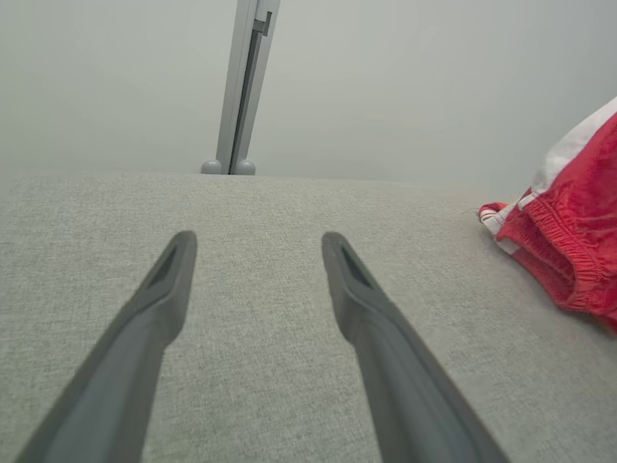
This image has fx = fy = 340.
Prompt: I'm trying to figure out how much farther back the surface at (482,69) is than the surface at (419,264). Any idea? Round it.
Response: 44 cm

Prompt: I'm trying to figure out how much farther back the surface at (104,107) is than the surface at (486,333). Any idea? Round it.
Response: 25 cm

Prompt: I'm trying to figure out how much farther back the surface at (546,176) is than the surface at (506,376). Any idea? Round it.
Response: 10 cm

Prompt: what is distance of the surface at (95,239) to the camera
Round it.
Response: 21 cm

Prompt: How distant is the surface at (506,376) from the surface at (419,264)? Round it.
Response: 10 cm

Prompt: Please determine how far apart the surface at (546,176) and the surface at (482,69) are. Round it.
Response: 53 cm

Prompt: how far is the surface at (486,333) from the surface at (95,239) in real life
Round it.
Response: 27 cm

